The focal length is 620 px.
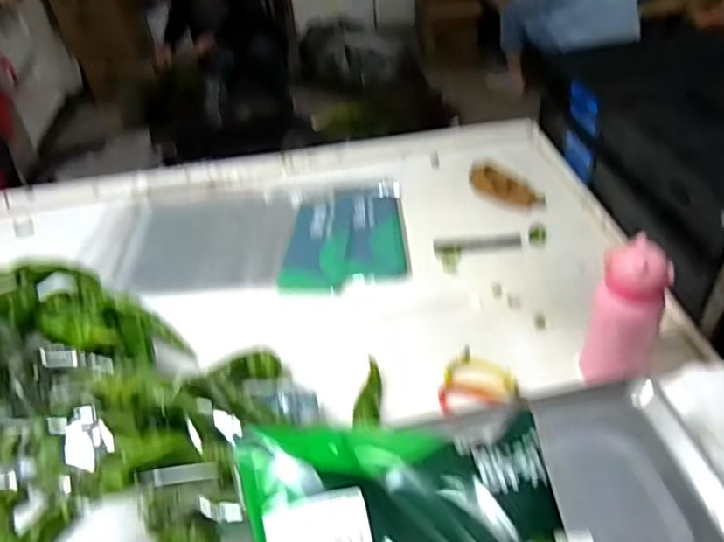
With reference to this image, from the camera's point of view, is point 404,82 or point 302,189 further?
point 404,82

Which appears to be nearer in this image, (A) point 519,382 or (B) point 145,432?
(B) point 145,432

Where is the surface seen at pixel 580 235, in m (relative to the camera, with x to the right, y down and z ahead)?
(0.355, -0.058, 1.004)

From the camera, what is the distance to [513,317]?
88.2cm

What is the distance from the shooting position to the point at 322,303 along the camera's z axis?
936 millimetres

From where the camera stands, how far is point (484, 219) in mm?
1040

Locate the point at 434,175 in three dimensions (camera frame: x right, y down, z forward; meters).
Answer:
(0.136, -0.180, 1.160)

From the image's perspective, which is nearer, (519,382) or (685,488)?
(685,488)

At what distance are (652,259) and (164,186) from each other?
0.874 m

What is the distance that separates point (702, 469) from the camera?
56.3cm

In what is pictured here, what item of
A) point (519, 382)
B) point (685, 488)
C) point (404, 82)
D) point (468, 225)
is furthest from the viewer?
point (404, 82)

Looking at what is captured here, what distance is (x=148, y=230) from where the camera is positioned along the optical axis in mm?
1109

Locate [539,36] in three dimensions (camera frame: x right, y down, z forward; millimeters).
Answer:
(782, -1038, 2675)

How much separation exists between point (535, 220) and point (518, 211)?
0.131ft

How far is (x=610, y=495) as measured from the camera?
22.42 inches

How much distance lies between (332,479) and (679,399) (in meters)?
0.491

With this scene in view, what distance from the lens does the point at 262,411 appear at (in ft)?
2.389

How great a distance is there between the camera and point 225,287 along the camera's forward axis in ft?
3.198

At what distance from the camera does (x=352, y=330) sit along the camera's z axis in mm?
888

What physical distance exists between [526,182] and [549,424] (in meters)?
0.595

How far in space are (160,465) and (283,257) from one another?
0.436 m

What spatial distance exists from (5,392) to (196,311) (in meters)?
0.262

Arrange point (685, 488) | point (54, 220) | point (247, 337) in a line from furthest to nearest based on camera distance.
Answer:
1. point (54, 220)
2. point (247, 337)
3. point (685, 488)
